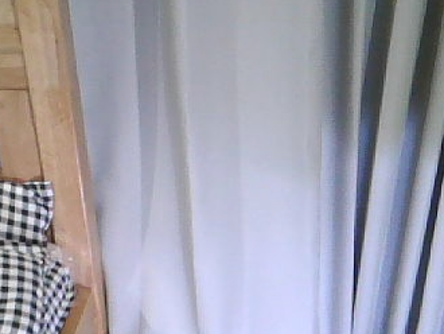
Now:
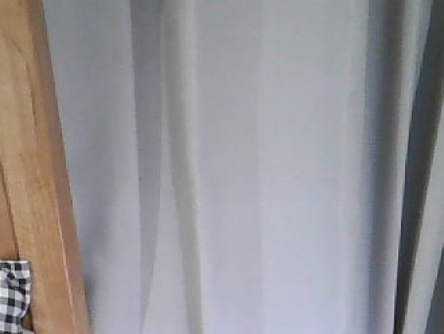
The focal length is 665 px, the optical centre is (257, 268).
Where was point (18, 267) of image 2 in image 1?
[42, 187]
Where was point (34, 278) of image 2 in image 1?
[55, 196]
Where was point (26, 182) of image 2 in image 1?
[50, 115]
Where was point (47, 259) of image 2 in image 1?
[66, 181]
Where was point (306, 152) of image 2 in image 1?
[276, 96]
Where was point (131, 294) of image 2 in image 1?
[133, 217]
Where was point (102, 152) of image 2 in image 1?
[109, 97]
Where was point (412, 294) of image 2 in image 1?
[369, 223]
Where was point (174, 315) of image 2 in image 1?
[169, 235]
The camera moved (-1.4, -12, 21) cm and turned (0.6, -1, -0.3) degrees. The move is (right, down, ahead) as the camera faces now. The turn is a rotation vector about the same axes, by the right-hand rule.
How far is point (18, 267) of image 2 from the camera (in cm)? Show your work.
In image 1: (42, 187)
Lens distortion: small
With the camera's turn undone = (42, 187) rotated by (-0.6, 1, 0.3) degrees = (55, 193)
Shift in y = 193 - 267 = -74 px
Pixels from centre = 193 - 268 = -75 px
Depth = (focal length * move down - pixels from centre * move ahead) / shift = (665 * (-12) - (-75) * 21) / (-74) = (-7980 - (-1575)) / (-74) = -6405 / (-74) = 86.6 cm
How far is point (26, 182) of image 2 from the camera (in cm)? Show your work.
In image 1: (50, 115)
Lens distortion: small
With the camera's turn undone = (50, 115) rotated by (-0.6, 1, 0.3) degrees = (64, 122)
Shift in y = 122 - 182 = -60 px
Pixels from centre = 122 - 268 = -146 px
Depth = (focal length * move down - pixels from centre * move ahead) / shift = (665 * (-12) - (-146) * 21) / (-60) = (-7980 - (-3066)) / (-60) = -4914 / (-60) = 81.9 cm
